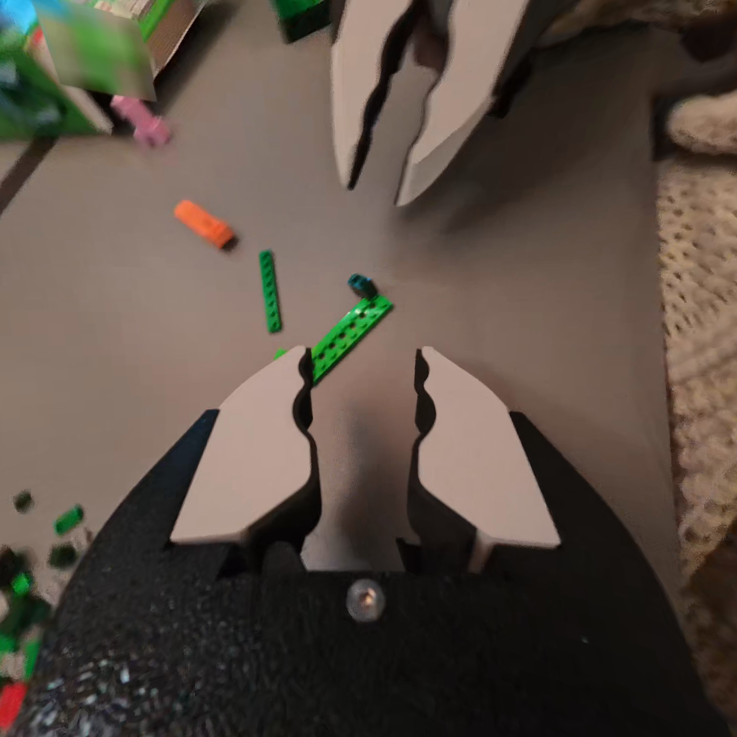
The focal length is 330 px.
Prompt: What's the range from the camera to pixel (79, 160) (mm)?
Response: Around 339 mm

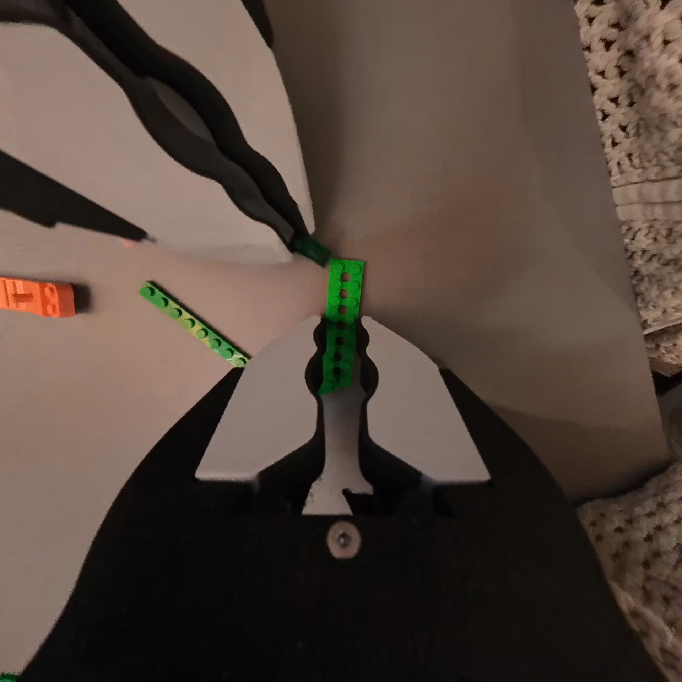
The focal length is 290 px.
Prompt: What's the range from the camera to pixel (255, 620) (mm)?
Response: Around 41 mm

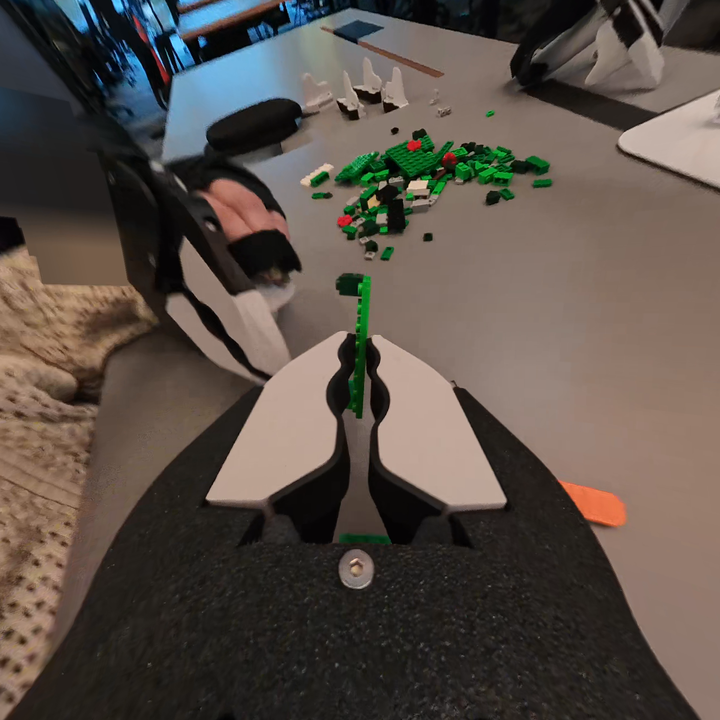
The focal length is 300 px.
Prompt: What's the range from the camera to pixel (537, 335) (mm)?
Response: Around 209 mm

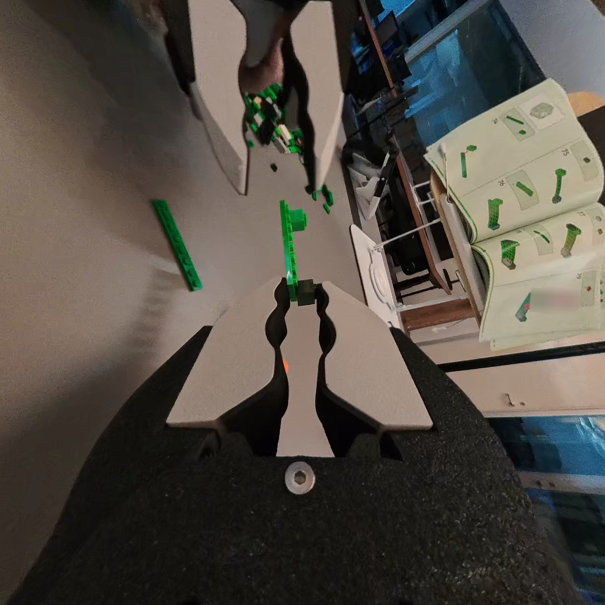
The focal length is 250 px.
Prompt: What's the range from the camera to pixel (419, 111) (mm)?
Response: Around 4467 mm

